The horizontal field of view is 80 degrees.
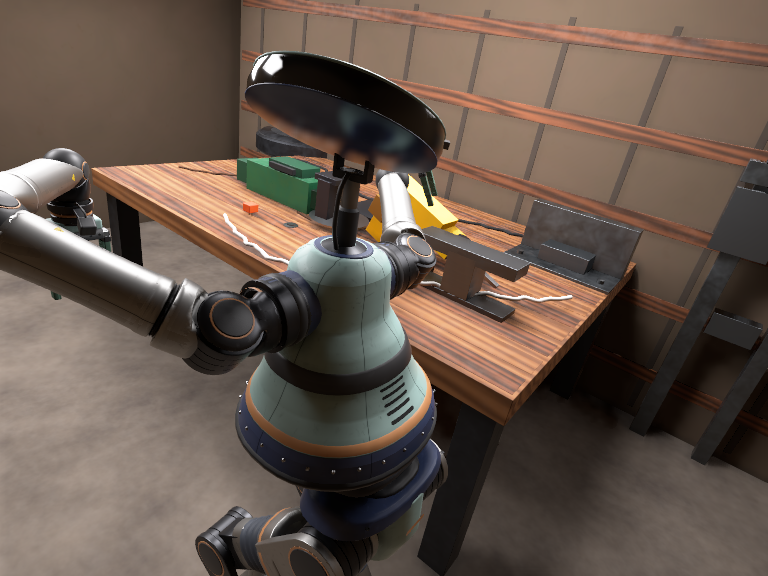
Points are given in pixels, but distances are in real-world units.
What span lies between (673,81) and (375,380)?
193.0cm

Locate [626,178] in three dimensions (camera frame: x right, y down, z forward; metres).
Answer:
(1.103, -0.498, 2.078)

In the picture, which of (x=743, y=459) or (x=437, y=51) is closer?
(x=743, y=459)

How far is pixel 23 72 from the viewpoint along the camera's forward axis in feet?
8.818

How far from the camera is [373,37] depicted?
2.691 metres

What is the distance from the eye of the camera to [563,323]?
1452 mm

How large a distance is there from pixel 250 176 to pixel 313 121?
168.9 cm

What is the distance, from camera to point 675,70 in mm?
1868

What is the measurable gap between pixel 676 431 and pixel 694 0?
1888mm

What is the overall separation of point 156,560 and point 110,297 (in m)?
1.172

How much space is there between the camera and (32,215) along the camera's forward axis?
54.8 centimetres

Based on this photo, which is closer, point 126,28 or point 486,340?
point 486,340

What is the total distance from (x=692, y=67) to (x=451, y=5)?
1183mm

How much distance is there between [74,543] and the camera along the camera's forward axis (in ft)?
4.458

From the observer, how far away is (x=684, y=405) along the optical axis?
217.8cm

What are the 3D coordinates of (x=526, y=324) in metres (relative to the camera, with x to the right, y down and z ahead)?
(0.439, 0.112, 1.407)

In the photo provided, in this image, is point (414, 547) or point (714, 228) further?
point (714, 228)

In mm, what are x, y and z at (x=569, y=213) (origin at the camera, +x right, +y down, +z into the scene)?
(777, -312, 1914)

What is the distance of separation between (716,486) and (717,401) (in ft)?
1.202

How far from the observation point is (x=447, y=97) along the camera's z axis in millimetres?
2498

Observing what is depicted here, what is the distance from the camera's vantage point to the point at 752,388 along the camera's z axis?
6.232 feet

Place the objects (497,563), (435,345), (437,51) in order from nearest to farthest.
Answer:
(435,345) → (497,563) → (437,51)

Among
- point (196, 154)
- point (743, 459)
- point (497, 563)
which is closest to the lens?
point (497, 563)
